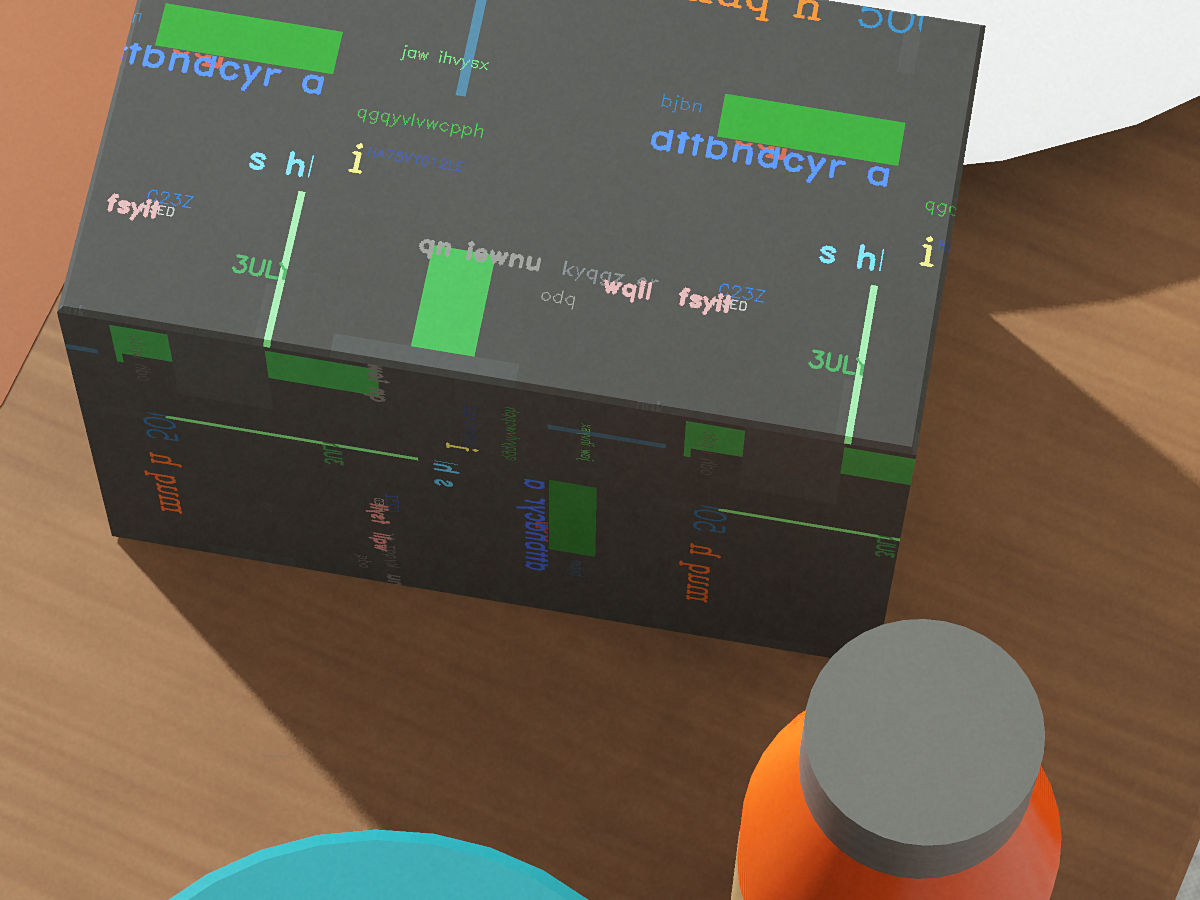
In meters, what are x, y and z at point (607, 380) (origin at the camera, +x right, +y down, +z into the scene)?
(0.001, -0.010, 0.594)

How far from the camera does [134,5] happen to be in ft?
2.34

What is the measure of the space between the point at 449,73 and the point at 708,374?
0.06m

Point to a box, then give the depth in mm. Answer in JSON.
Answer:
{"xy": [527, 297], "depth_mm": 600}

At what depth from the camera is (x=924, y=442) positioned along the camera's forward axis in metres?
0.68

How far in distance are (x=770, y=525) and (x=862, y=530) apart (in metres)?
0.01

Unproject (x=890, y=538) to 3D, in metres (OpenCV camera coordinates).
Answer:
(0.043, 0.013, 0.619)

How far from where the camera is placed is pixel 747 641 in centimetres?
66.6

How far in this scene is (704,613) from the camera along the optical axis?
658 mm

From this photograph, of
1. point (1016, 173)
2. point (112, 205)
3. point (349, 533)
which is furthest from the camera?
point (1016, 173)

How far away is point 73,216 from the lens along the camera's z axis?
697 millimetres

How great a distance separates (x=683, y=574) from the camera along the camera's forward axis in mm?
645

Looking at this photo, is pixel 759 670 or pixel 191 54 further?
pixel 759 670

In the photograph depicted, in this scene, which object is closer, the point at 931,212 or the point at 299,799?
the point at 931,212

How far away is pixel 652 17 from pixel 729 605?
3.73 inches

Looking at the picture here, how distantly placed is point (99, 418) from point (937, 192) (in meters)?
0.13

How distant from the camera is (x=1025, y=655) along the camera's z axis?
66.7 cm

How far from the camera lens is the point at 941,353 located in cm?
68.9
